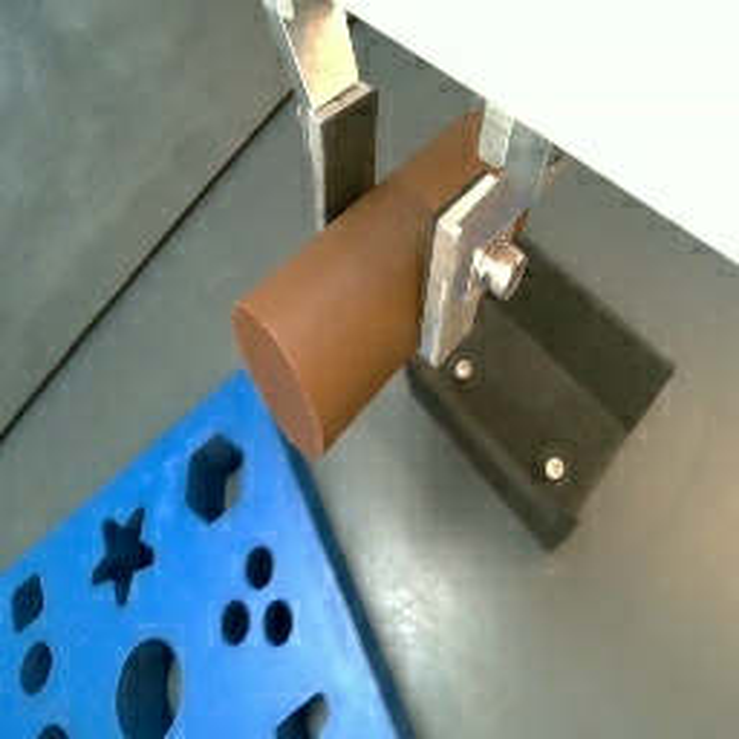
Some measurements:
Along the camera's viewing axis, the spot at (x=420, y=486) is 0.31 m out.
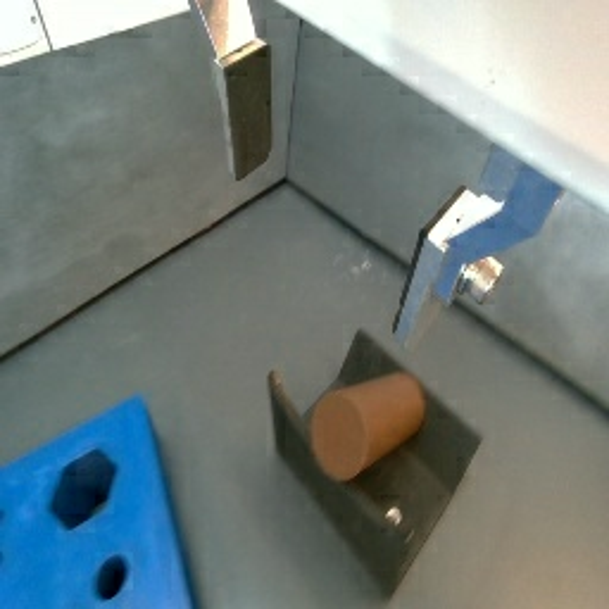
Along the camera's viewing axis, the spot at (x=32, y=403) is 0.35 m out.
